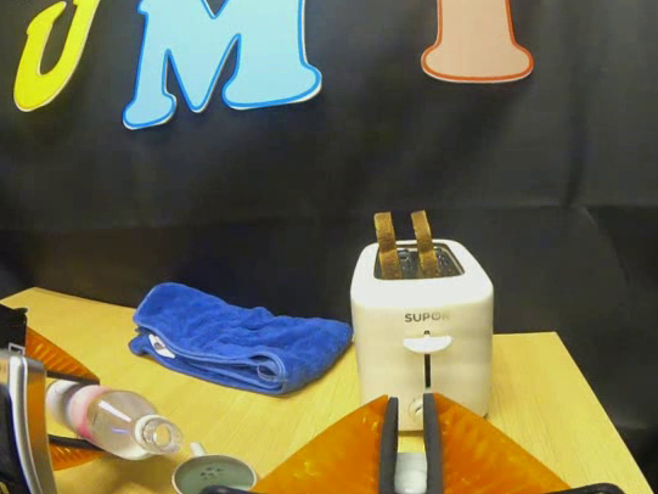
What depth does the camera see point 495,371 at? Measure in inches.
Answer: 16.6 inches.
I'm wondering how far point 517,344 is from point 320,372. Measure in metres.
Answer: 0.273 metres.
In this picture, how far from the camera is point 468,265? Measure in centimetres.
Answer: 35.5 centimetres.
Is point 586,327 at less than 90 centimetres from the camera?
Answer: Yes.
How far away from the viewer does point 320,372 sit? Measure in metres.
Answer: 0.445 metres.
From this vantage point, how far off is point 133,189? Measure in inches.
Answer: 23.7 inches.
